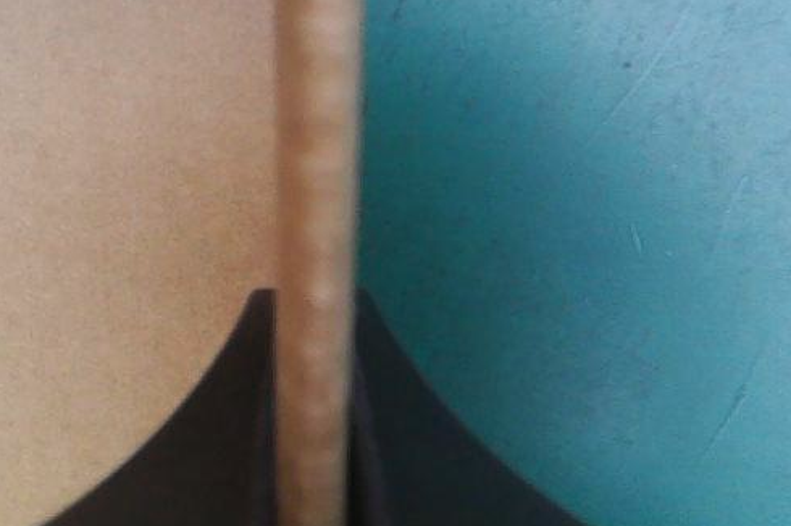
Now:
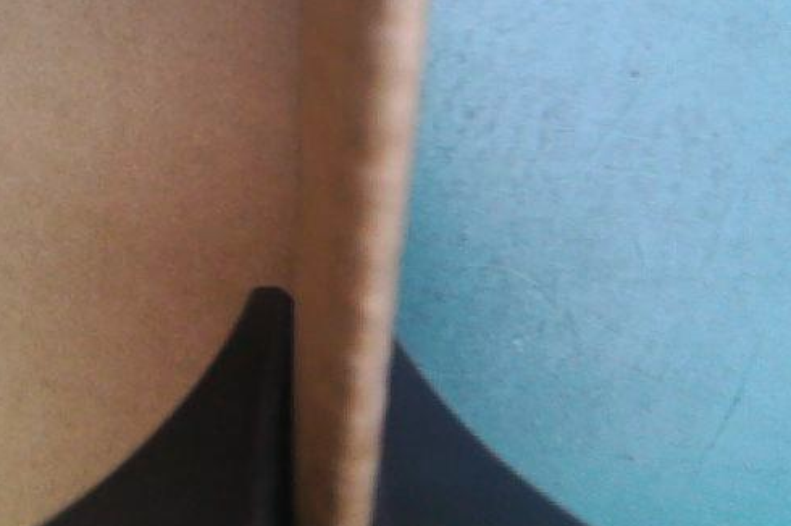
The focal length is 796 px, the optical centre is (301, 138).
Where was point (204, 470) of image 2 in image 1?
on the gripper
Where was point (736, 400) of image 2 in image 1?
[741, 396]
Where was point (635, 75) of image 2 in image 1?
[626, 70]
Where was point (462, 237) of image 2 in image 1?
[461, 229]
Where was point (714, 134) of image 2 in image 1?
[711, 127]
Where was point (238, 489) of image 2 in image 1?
on the gripper
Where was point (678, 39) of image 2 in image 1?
[672, 33]
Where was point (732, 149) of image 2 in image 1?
[731, 141]
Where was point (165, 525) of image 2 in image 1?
on the gripper
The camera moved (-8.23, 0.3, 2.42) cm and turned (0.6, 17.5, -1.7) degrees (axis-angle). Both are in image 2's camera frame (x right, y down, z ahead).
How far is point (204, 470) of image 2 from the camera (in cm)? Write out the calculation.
Match in image 1: it moves with the camera, so can't triangulate
Depth by eye ≈ 7.3 cm
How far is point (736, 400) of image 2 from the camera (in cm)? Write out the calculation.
Match in image 1: (741, 396)
Lens distortion: small
With the camera's turn undone = (741, 396) rotated by (-0.6, -17.5, 1.7) degrees = (456, 386)
Disparity in x = 456 - 736 = -280 px
Pixels from centre = 456 - 301 = 155 px
Depth = (focal length * move right - pixels from centre * move ahead) / disparity = (796 * (-8.23) - 155 * 2.42) / (-280) = (-6551.08 - 375.1) / (-280) = -6926.18 / (-280) = 24.7 cm
